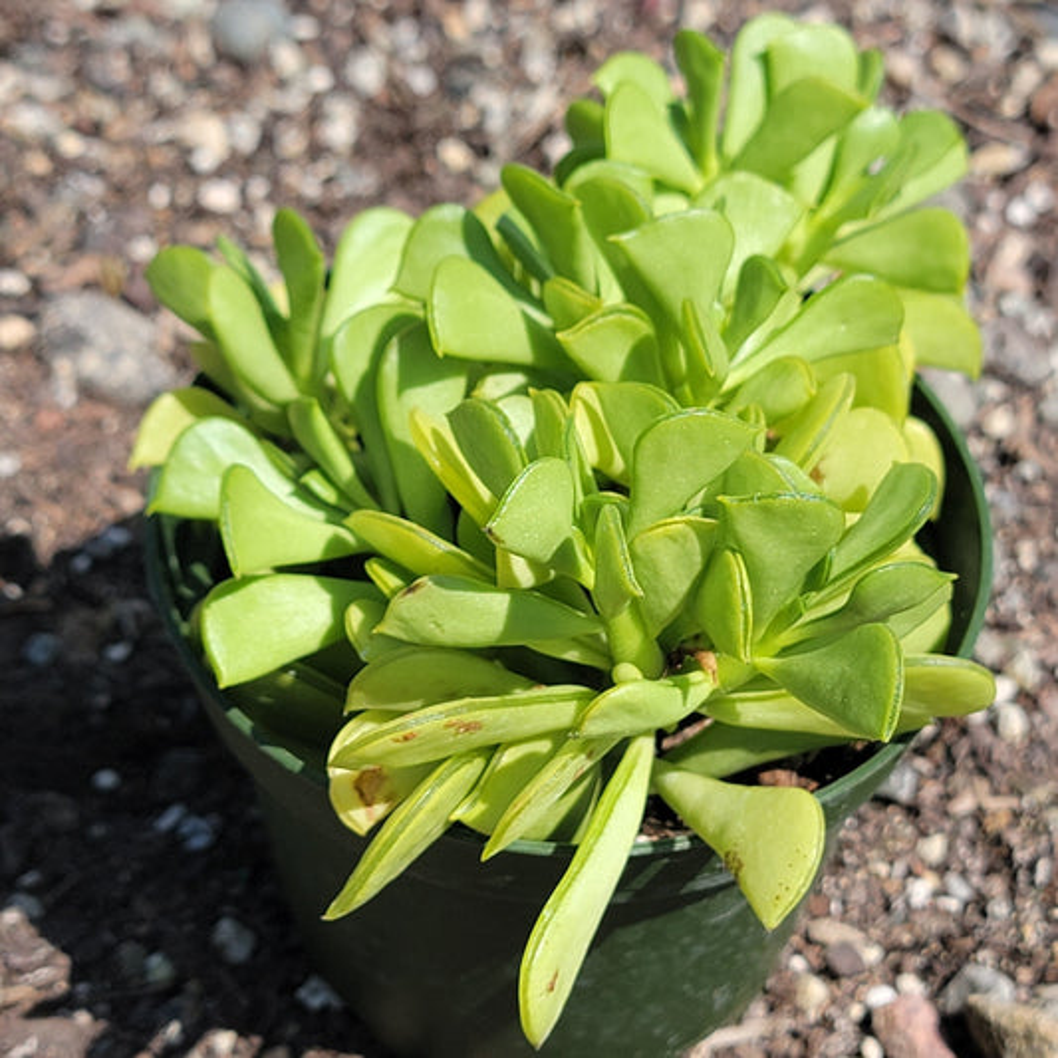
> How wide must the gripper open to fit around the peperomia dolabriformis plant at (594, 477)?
11.2 centimetres
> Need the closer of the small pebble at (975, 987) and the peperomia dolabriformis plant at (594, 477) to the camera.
the peperomia dolabriformis plant
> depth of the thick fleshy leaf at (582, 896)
27.8 centimetres
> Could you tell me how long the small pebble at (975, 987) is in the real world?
1.3 centimetres
